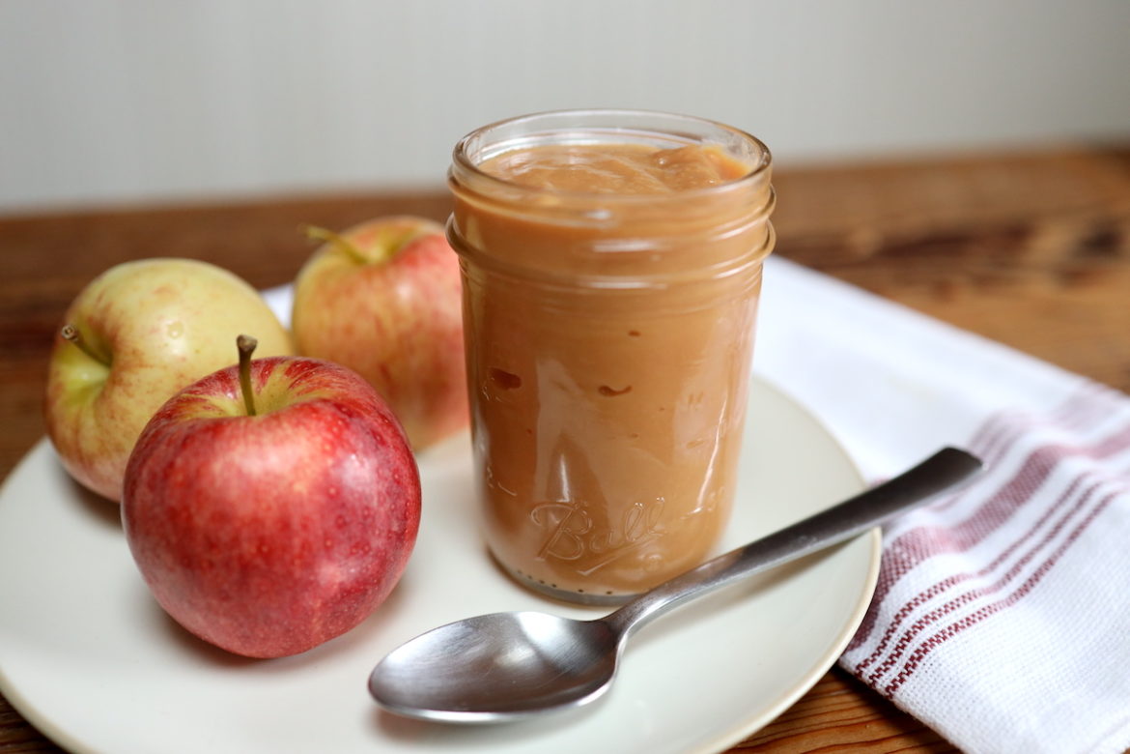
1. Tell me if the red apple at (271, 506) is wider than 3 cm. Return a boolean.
True
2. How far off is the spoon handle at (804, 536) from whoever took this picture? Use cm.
~32.6 cm
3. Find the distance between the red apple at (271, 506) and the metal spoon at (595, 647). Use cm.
~7.4 cm
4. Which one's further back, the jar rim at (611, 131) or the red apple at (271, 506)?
The jar rim
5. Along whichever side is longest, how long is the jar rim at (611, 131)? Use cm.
~7.4 cm
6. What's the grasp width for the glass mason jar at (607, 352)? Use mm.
~61 mm
